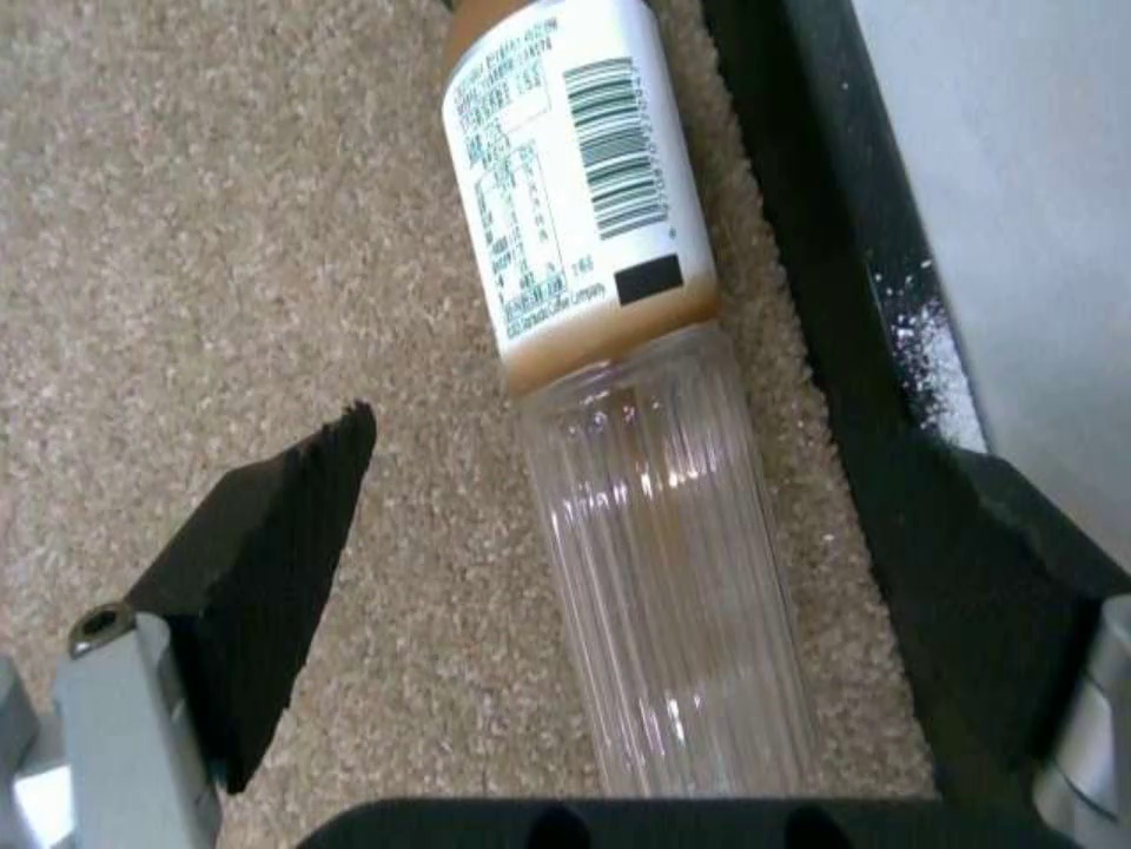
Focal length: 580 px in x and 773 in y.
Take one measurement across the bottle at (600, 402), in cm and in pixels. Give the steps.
Real span ≈ 4.9 cm
Edge pixels: (520, 422), (736, 370)
Apparent span = √((736 − 520)² + (422 − 370)²) = 222 px
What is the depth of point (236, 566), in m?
0.083
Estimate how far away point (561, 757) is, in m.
0.179
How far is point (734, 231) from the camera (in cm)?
16.0
